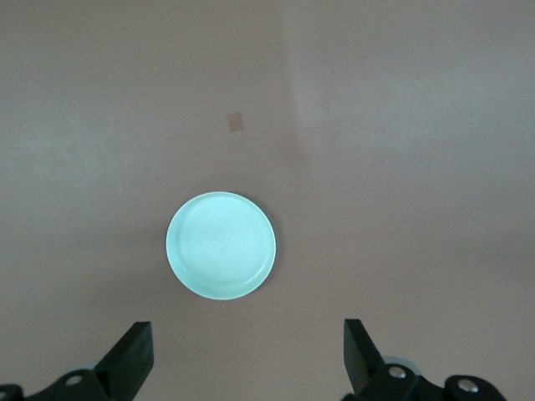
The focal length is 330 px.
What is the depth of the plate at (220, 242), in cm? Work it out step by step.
True size: about 18.5 cm
Edge pixels: (166, 245), (275, 245)
Apparent size = 275 - 166 = 109 px
Depth = focal length * true size / apparent size = 330 * 18.5 / 109 = 56.0 cm
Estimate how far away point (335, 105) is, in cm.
52.3
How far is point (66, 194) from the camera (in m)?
0.560
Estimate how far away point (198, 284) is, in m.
0.566
